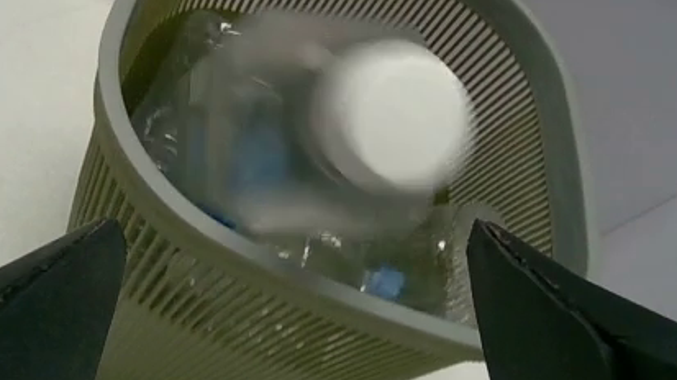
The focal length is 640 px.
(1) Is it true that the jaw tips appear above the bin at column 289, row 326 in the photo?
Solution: yes
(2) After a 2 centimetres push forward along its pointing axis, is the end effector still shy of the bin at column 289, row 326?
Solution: yes
